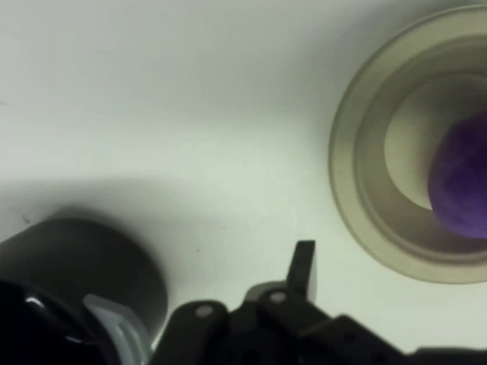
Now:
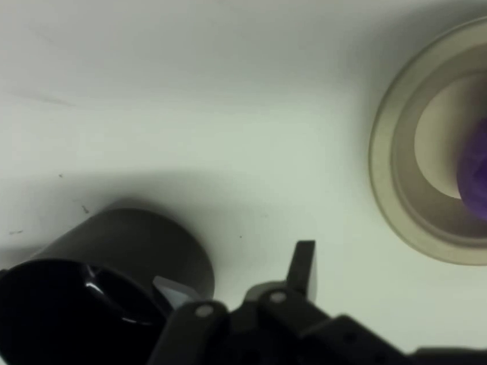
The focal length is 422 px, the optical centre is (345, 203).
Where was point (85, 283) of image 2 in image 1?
[24, 299]
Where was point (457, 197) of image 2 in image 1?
[430, 209]
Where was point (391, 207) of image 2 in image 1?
[356, 219]
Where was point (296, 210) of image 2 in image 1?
[257, 222]
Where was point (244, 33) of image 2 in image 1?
[195, 27]
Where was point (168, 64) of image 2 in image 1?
[111, 60]
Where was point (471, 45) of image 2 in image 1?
[440, 40]
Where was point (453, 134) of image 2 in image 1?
[427, 141]
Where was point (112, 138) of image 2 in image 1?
[52, 142]
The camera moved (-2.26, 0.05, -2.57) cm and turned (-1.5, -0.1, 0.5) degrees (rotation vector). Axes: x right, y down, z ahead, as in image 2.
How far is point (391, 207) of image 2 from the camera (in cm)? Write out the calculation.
Match in image 1: (356, 219)
Lens distortion: small
Corrected for the turn = (356, 219) rotated by (1.5, 0.1, -0.5) degrees = (357, 208)
Shift in x = 357 - 391 = -34 px
Pixels from centre = 357 - 345 = 12 px
Depth = (focal length × move right - pixels from centre × move ahead) / shift = (422 × (-2.26) - 12 × (-2.57)) / (-34) = (-953.72 - (-30.84)) / (-34) = -922.88 / (-34) = 27.1 cm
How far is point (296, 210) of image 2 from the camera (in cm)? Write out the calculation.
Match in image 1: (257, 222)
Lens distortion: small
Corrected for the turn = (257, 222) rotated by (1.5, 0.1, -0.5) degrees = (258, 212)
Shift in x = 258 - 296 = -38 px
Pixels from centre = 258 - 345 = -87 px
Depth = (focal length × move right - pixels from centre × move ahead) / shift = (422 × (-2.26) - (-87) × (-2.57)) / (-38) = (-953.72 - 223.59) / (-38) = -1177.31 / (-38) = 31.0 cm
